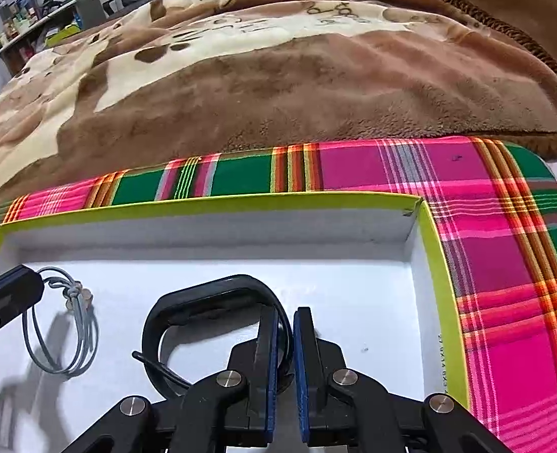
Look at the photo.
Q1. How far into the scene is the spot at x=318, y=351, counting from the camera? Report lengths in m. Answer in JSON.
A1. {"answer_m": 0.085}

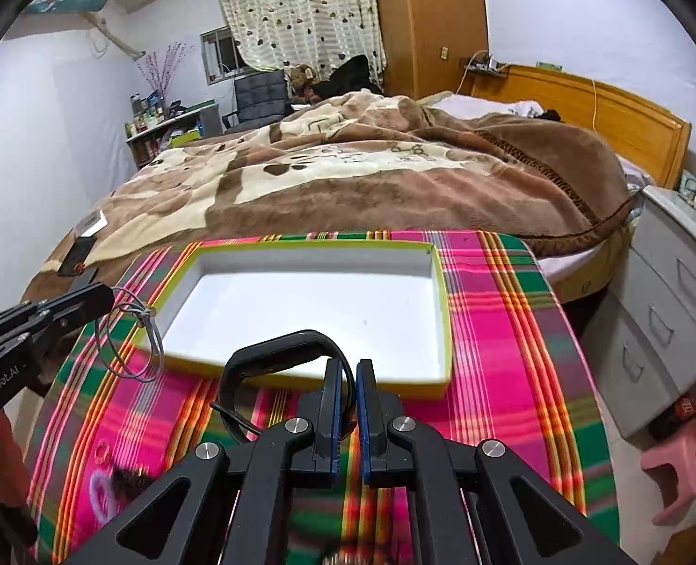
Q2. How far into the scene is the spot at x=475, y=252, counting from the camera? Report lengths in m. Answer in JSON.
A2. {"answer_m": 0.317}

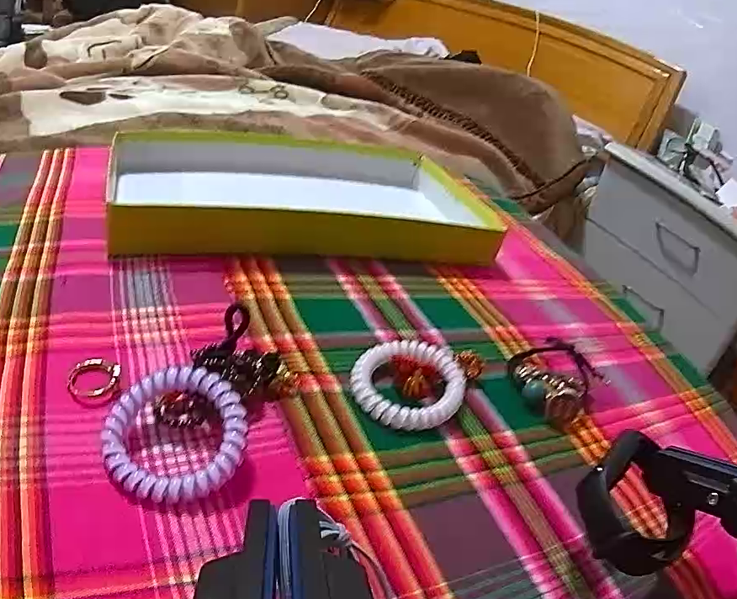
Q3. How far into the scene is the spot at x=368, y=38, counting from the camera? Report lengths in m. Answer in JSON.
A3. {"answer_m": 1.642}

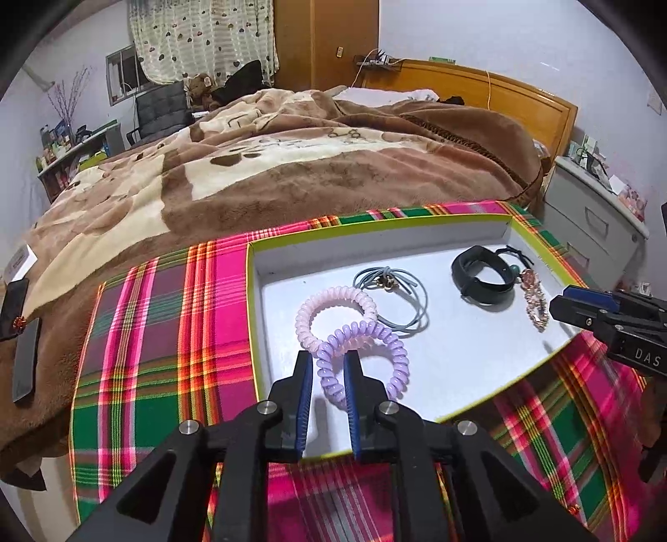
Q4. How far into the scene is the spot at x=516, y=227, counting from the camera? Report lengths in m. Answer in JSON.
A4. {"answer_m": 0.227}

